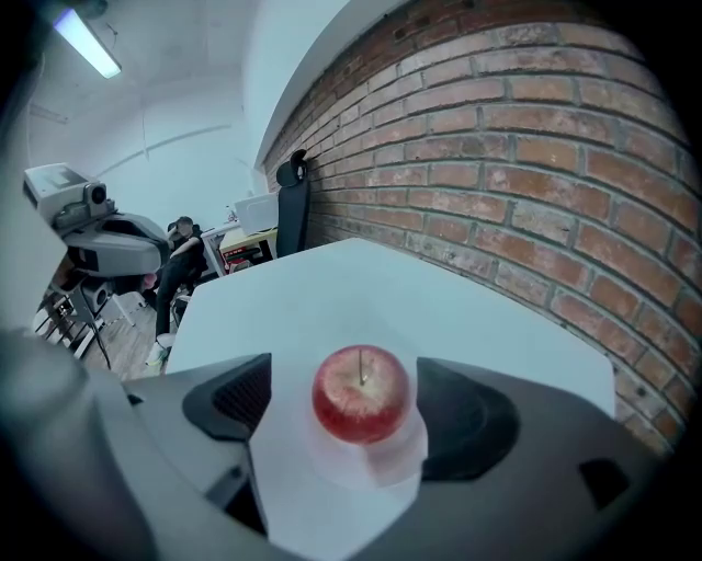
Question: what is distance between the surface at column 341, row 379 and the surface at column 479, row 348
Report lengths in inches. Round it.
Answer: Roughly 8 inches in a straight line.

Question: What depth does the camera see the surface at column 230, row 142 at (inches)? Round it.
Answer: 60 inches.

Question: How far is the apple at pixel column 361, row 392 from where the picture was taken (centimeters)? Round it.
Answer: Close to 10 centimeters.

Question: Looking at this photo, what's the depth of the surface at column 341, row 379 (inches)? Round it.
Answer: The camera is 4 inches from the surface at column 341, row 379.

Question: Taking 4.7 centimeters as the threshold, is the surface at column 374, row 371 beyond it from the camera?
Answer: Yes

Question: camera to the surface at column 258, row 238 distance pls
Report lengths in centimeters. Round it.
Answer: About 102 centimeters from the camera.

